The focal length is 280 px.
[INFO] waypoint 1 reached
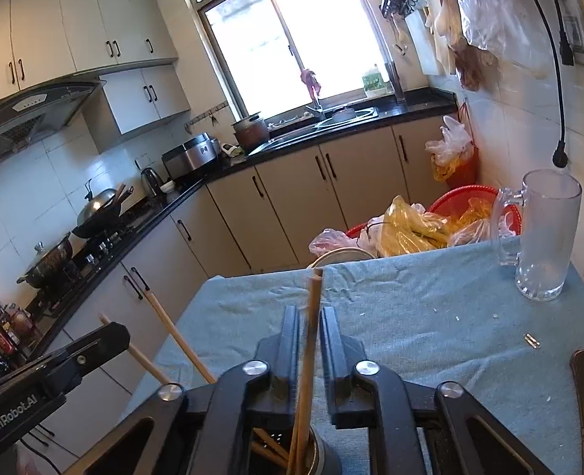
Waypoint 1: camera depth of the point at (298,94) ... 175 centimetres
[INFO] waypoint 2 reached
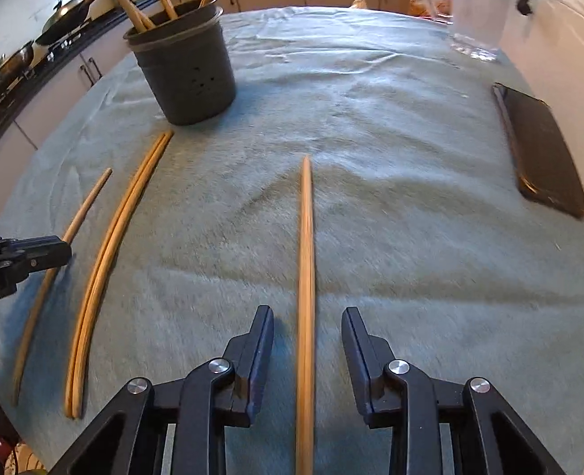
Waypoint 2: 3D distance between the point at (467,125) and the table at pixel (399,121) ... 6 centimetres
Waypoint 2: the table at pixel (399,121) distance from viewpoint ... 19 centimetres
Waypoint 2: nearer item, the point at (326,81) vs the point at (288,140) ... the point at (288,140)
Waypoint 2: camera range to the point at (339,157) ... 18 centimetres
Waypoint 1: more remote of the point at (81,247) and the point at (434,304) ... the point at (81,247)
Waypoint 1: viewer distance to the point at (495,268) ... 32 centimetres
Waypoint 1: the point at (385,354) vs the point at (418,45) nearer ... the point at (385,354)
